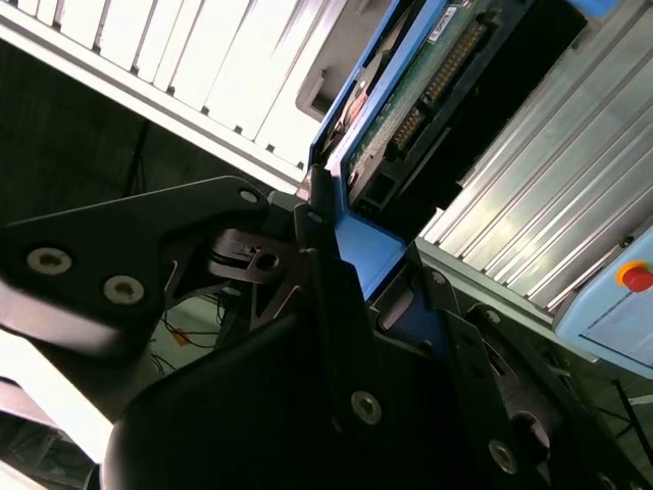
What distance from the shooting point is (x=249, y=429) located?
2.38 inches

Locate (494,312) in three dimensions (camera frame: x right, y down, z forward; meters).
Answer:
(0.053, 0.022, 0.125)

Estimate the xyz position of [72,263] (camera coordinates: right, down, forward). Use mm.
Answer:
(-43, 4, 68)

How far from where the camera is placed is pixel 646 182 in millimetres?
464

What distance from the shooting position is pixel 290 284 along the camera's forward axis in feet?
0.325

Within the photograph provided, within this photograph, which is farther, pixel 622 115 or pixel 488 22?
pixel 622 115

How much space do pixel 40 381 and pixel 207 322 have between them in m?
1.497

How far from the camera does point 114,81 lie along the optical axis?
1.379 ft

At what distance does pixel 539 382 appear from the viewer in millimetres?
102

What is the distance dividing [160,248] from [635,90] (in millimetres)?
509

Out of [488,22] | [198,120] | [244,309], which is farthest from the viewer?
[244,309]

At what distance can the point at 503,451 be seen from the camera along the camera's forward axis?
7.2cm

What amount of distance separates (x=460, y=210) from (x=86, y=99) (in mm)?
1214

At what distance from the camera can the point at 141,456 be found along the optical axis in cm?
5.2

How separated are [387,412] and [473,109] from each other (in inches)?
3.48

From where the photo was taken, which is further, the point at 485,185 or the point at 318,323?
the point at 485,185

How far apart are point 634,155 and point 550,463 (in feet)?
1.597

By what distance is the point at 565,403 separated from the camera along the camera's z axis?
9.7cm

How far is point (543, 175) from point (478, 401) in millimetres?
455

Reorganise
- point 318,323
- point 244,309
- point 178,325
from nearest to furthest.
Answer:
point 318,323, point 244,309, point 178,325

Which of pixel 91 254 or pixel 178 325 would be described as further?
pixel 178 325

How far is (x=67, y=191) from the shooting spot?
1.379 m

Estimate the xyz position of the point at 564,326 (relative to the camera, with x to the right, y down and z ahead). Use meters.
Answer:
(0.317, 0.111, 0.530)
